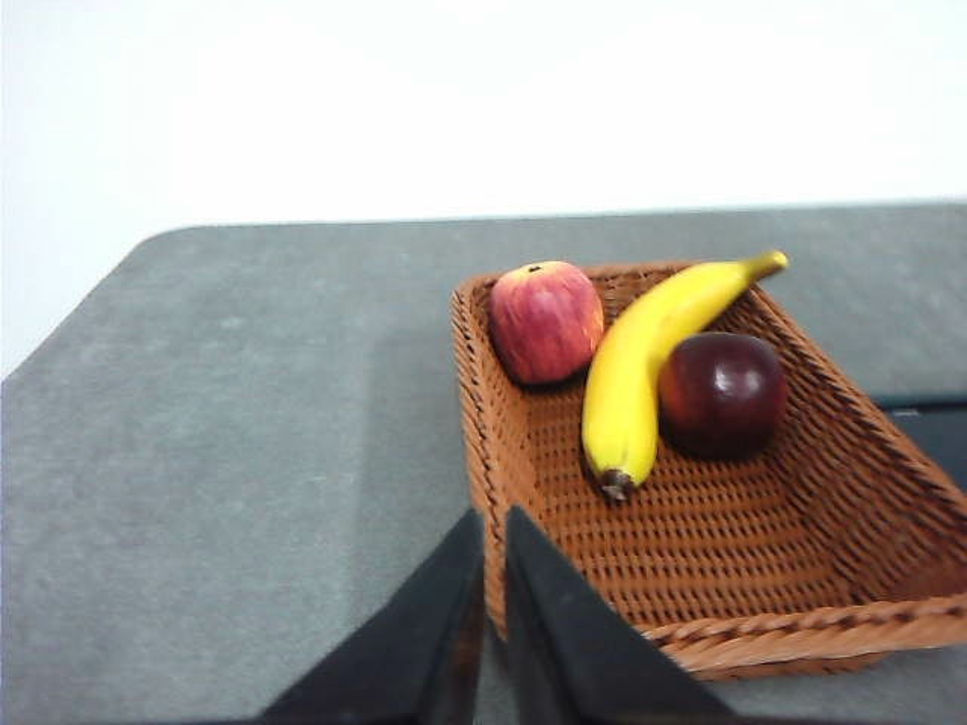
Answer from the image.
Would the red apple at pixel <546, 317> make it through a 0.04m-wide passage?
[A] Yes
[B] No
[B] No
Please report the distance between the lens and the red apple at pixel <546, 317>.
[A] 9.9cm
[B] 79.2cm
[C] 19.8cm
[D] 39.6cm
[D] 39.6cm
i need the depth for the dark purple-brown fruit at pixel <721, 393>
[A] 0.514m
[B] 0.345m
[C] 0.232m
[B] 0.345m
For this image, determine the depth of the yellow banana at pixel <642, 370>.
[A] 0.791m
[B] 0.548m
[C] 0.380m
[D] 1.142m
[C] 0.380m
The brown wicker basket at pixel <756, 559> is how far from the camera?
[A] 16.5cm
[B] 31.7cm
[B] 31.7cm
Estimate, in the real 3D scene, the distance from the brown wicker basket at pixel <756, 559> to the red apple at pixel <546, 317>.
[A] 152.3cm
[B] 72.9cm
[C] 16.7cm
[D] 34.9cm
[C] 16.7cm
